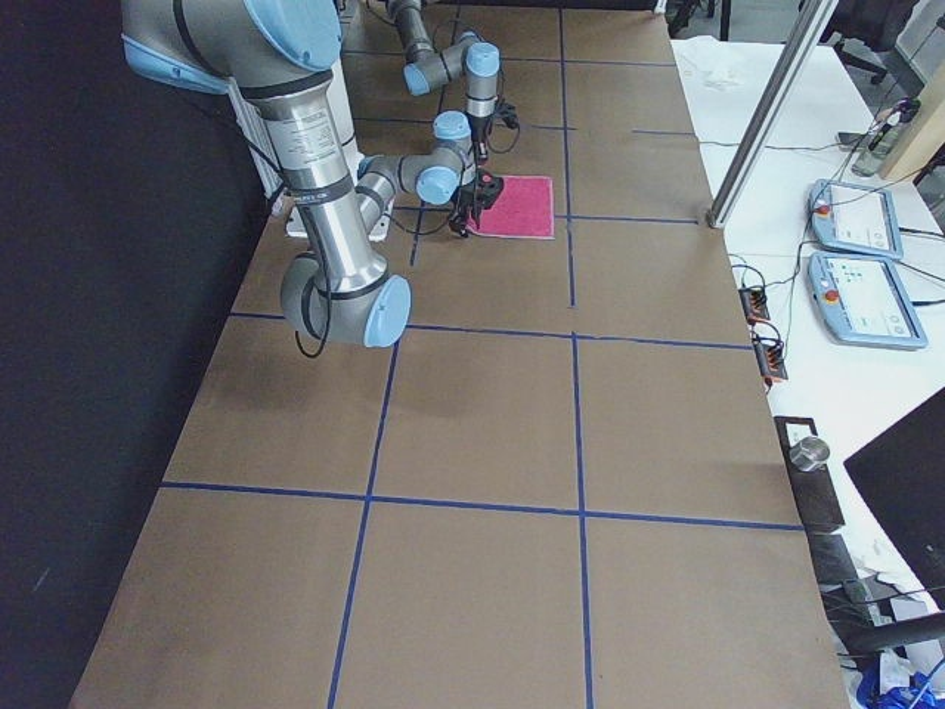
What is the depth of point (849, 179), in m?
1.72
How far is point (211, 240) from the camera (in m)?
1.35
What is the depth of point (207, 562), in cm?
95.8
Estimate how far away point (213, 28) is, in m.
0.60
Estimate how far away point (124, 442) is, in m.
1.07
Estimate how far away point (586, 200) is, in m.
1.50
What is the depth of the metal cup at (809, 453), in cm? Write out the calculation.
True size ≈ 7.5 cm
Opposite edges: (789, 453), (829, 453)
Size in the image = 829 - 789 = 40 px
Focal length ≈ 550 px
Distance = focal length * true size / size in the image = 550 * 7.5 / 40 = 103.1 cm
